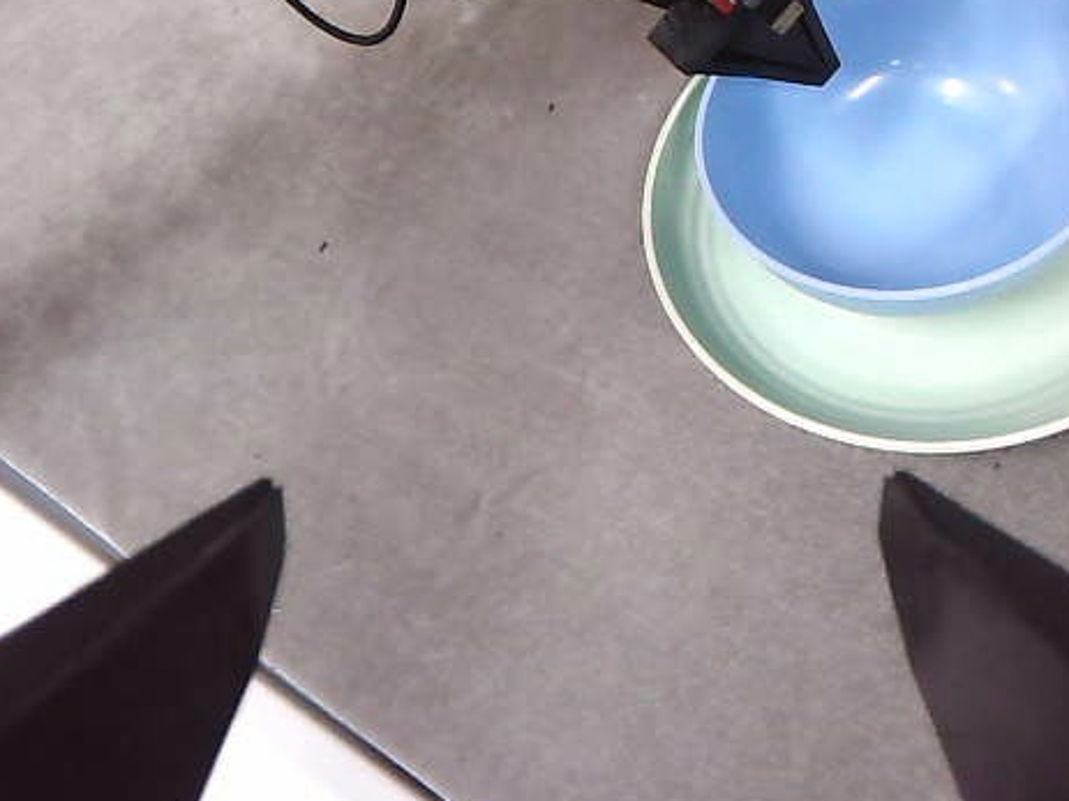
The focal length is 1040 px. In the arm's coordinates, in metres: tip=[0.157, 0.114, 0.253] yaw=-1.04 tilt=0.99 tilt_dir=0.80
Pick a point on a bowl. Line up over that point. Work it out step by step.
Bowl: at (910, 125)
Spot straight below the gripper: (875, 761)
Error right in the picture ≈ 0.046 m
Error up in the picture ≈ 0.217 m
Picture right, in the arm's axes = (cos(yaw), sin(yaw)) = (cos(-1.04), sin(-1.04)) = (0.506, -0.862)
Picture up, in the arm's axes = (-sin(yaw), cos(yaw)) = (0.862, 0.506)
Move = error right · picture right + error up · picture up = 0.046 · (0.506, -0.862) + 0.217 · (0.862, 0.506) = (0.210, 0.070) m
Target = tip + move = (0.157, 0.114) + (0.210, 0.070) = (0.367, 0.184) m
Distance to move = √(0.210² + 0.070²) = 0.221 m
Lined up to begin with (within 0.02 m)? 0.221 ≥ 0.02, so no
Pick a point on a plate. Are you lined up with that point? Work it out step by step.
Plate: at (980, 368)
Spot straight below the gripper: (875, 761)
Error right in the picture ≈ 0.053 m
Error up in the picture ≈ 0.115 m
Picture right, in the arm's axes = (cos(yaw), sin(yaw)) = (cos(-1.04), sin(-1.04)) = (0.506, -0.862)
Picture up, in the arm's axes = (-sin(yaw), cos(yaw)) = (0.862, 0.506)
Move = error right · picture right + error up · picture up = 0.053 · (0.506, -0.862) + 0.115 · (0.862, 0.506) = (0.126, 0.013) m
Target = tip + move = (0.157, 0.114) + (0.126, 0.013) = (0.283, 0.127) m
Distance to move = √(0.126² + 0.013²) = 0.127 m
Lined up (within 0.02 m)? 0.127 ≥ 0.02, so no
